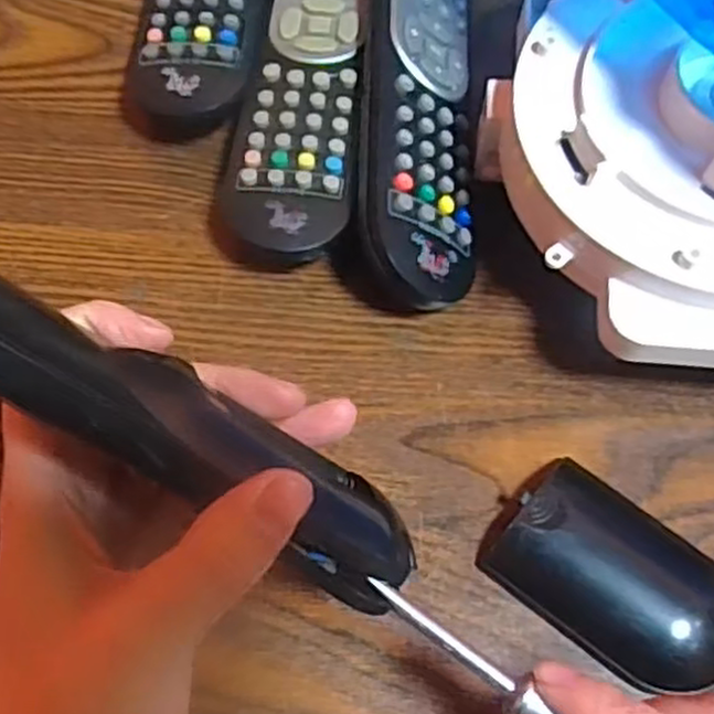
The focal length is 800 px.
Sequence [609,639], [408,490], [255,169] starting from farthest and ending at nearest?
1. [255,169]
2. [408,490]
3. [609,639]

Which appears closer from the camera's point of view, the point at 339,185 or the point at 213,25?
the point at 339,185

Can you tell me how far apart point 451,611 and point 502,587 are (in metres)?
0.019

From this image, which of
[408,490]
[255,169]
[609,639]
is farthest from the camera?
[255,169]

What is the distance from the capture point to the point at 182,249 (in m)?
0.318

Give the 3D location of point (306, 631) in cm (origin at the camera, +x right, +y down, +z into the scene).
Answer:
(-1.6, 8.9, 25.1)

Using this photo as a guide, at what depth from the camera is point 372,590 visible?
0.644 ft

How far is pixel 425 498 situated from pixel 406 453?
18 millimetres

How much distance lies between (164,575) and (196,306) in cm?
15.8

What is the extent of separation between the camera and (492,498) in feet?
0.900

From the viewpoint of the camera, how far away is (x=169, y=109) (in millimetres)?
323

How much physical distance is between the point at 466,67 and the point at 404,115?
5.4 centimetres

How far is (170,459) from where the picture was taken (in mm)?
165

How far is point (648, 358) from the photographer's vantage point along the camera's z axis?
26.2cm

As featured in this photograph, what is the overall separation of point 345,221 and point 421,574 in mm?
128

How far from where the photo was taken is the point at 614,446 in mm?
284

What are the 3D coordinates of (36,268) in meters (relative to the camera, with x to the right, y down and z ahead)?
(-0.126, -0.034, 0.314)

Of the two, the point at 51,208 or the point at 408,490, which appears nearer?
the point at 408,490

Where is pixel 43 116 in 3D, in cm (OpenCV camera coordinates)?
(-13.4, -10.1, 34.7)

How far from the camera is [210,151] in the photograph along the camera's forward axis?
338mm

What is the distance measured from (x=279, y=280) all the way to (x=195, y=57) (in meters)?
0.094

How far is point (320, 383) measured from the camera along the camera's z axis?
293 millimetres

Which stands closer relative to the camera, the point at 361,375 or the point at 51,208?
the point at 361,375
